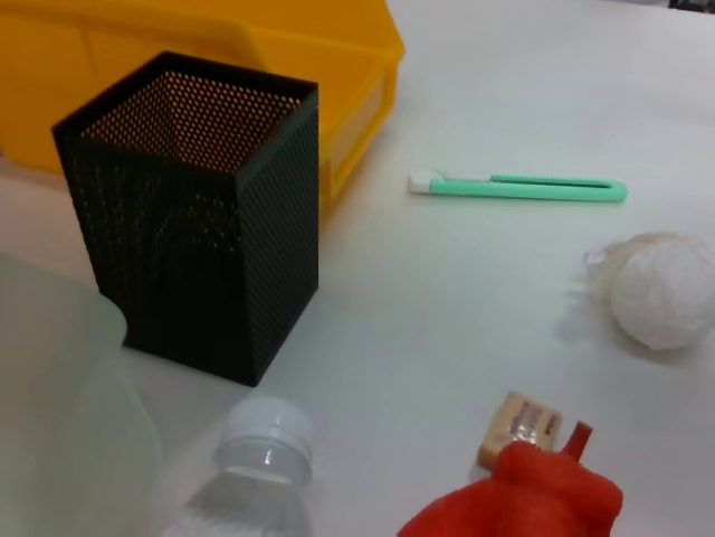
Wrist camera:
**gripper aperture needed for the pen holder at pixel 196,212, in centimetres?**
10.0

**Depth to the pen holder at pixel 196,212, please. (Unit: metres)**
0.235

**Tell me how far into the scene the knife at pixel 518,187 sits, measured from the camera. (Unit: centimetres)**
39.7

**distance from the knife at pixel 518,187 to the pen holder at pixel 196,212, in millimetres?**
224

